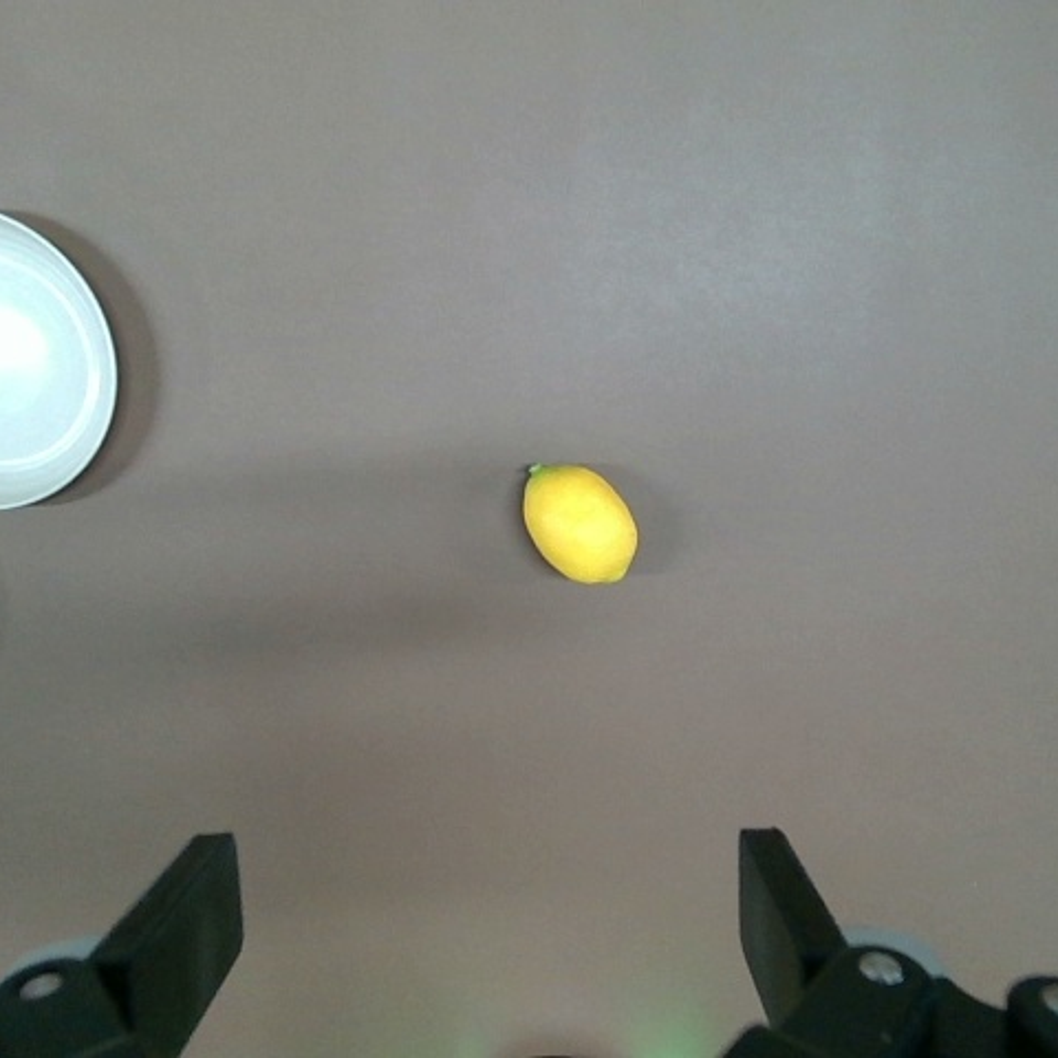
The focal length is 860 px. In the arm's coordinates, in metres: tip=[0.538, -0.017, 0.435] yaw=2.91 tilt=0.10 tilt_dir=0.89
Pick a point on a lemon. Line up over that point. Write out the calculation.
Lemon: at (578, 519)
Where the gripper would land: (550, 504)
Offset right in the picture: about 0.018 m
Offset up in the picture: about -0.008 m
Picture right, in the arm's axes = (cos(yaw), sin(yaw)) = (cos(2.91), sin(2.91)) = (-0.973, 0.230)
Picture up, in the arm's axes = (-sin(yaw), cos(yaw)) = (-0.230, -0.973)
Move = offset right * picture right + offset up * picture up = 0.018 * (-0.973, 0.230) + (-0.008) * (-0.230, -0.973) = (-0.016, 0.012) m
New position = tip + move = (0.538, -0.017) + (-0.016, 0.012) = (0.522, -0.005) m
Distance to move = sqrt((-0.016)^2 + 0.012^2) = 0.02000 m
Already lined up (within 0.02 m)? 0.02000 >= 0.02, so no
